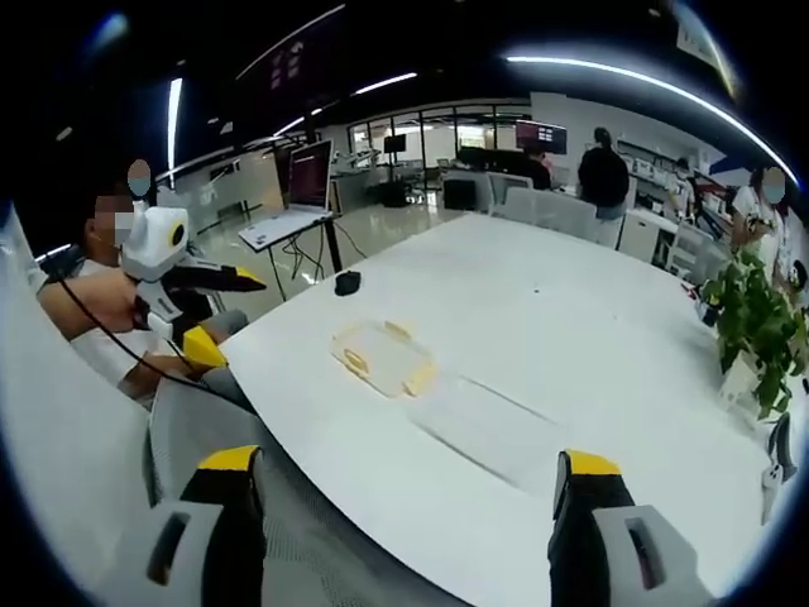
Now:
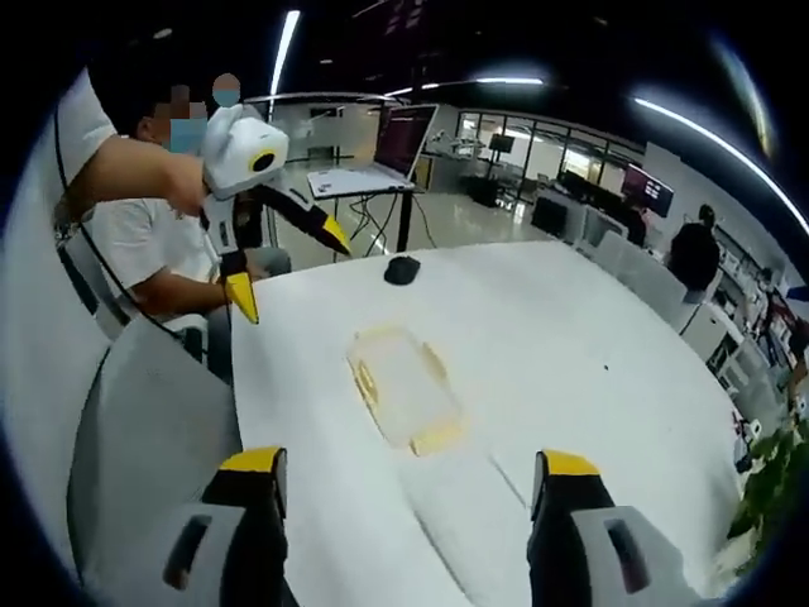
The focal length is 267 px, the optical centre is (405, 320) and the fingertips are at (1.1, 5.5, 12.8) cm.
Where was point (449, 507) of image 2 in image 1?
[449, 419]
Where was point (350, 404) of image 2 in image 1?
[348, 382]
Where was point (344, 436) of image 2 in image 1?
[354, 404]
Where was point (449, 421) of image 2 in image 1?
[426, 365]
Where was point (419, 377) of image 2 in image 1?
[391, 346]
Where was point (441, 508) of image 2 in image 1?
[443, 421]
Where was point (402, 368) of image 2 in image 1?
[377, 345]
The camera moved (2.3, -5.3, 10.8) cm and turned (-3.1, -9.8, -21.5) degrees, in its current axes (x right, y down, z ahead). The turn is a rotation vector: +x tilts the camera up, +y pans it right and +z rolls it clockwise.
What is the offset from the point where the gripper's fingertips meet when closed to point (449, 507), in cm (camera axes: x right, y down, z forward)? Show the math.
Match in image 1: (449, 419)
Lens distortion: too large to triangulate
Depth ≈ 22.3 cm
Right of the camera ≈ 4.5 cm
Down from the camera ≈ 19.2 cm
From the fingertips = (right, down, depth) - fingertips = (4.5, 19.2, 22.3) - (1.1, 5.5, 12.8) = (3.4, 13.7, 9.5) cm
Between the fingers? no
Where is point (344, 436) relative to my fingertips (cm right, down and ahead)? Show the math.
Match in image 1: (354, 404)
Lens distortion: too large to triangulate
Depth ≈ 27.6 cm
Right of the camera ≈ -6.9 cm
Down from the camera ≈ 13.1 cm
From the fingertips = (right, down, depth) - fingertips = (-6.9, 13.1, 27.6) - (1.1, 5.5, 12.8) = (-8.0, 7.6, 14.8) cm
Between the fingers? no
